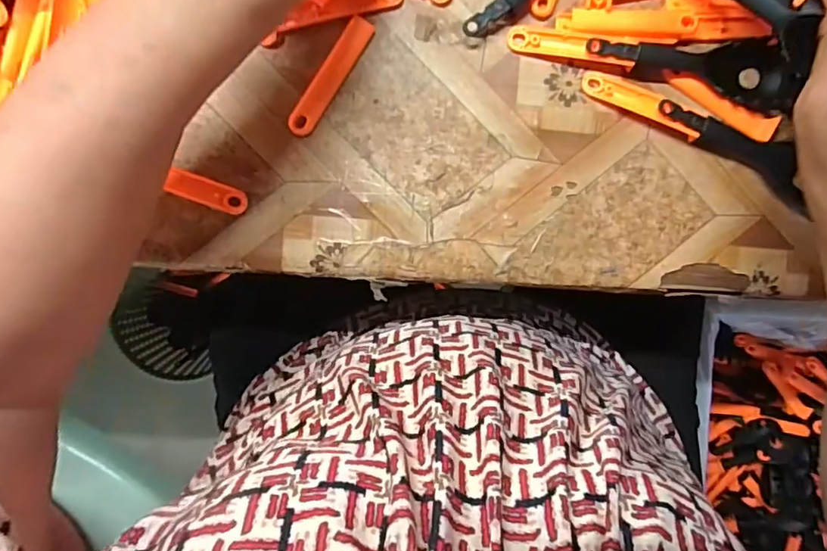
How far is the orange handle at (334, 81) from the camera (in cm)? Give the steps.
Edges: (367, 20), (294, 135)
True size ~ 7.9 cm
Size in pixels = sqrt((367 - 294)**2 + (135 - 20)**2) = 136 px
Focal length ~ 540 px
Distance from the camera = focal length * true size / size in pixels = 540 * 7.9 / 136 = 31.4 cm
